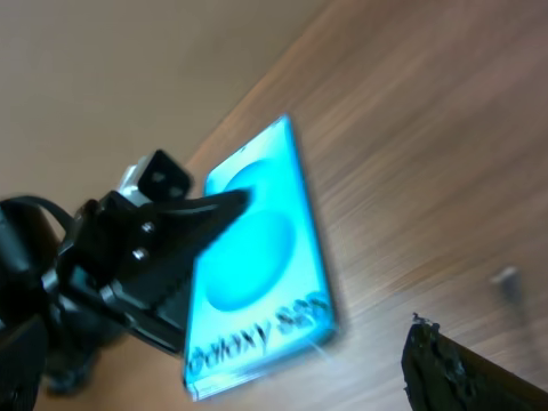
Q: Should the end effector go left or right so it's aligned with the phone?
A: right
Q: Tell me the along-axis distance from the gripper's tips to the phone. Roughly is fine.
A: 0.04 m
